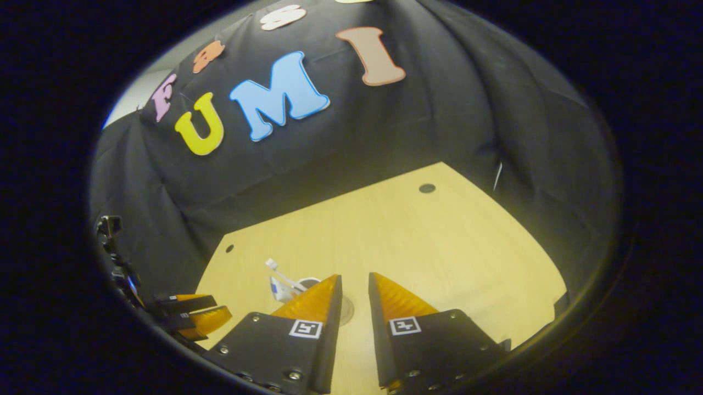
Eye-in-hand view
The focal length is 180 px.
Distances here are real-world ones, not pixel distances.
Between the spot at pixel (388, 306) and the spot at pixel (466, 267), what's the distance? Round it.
27 centimeters
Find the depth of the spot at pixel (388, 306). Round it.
9 centimeters
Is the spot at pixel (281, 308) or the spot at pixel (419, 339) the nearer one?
the spot at pixel (419, 339)
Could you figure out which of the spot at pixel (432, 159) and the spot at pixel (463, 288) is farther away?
the spot at pixel (432, 159)
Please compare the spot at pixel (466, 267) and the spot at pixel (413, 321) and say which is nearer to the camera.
the spot at pixel (413, 321)
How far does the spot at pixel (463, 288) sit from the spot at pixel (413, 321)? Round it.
25 centimeters
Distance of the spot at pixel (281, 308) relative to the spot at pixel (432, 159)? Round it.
70 centimeters
